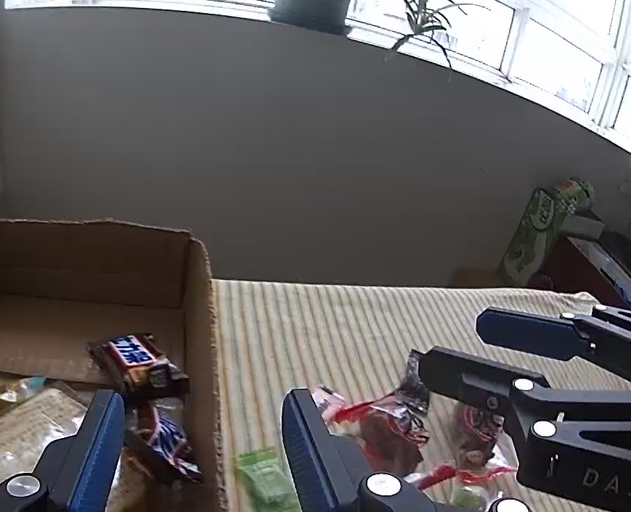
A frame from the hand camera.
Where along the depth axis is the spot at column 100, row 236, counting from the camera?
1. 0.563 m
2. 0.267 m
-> 2. 0.267 m
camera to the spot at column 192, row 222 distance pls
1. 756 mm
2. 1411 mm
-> 1. 756 mm
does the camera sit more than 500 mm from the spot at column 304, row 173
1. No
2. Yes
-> 2. Yes
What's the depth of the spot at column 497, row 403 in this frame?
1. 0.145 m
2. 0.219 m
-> 1. 0.145 m
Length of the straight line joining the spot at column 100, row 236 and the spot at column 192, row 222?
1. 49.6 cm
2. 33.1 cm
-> 1. 49.6 cm
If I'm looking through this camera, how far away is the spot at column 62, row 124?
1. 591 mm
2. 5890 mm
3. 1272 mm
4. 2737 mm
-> 1. 591 mm
